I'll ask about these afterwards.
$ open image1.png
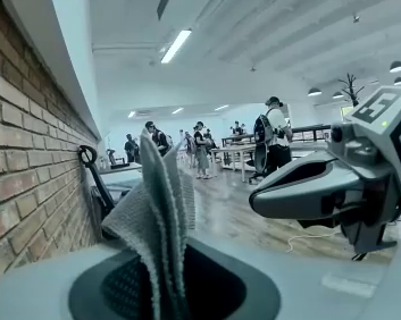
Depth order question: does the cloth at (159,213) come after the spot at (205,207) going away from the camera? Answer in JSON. {"result": false}
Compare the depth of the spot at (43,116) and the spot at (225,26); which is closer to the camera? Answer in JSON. {"result": "spot at (43,116)"}
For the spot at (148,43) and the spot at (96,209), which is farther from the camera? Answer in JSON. {"result": "spot at (148,43)"}
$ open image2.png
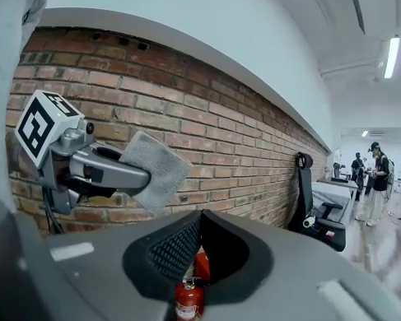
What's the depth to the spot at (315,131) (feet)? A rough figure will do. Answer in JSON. {"result_ft": 4}
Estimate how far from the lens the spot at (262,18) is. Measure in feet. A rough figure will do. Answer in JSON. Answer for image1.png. {"result_ft": 10}
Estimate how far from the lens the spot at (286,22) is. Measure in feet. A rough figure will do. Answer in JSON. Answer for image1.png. {"result_ft": 10}
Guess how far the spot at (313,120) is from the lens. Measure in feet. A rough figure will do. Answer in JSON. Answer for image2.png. {"result_ft": 3}
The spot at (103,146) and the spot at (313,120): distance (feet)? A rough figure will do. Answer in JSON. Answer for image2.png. {"result_ft": 5}
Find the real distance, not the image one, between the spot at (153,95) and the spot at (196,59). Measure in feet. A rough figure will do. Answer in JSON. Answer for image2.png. {"result_ft": 1}
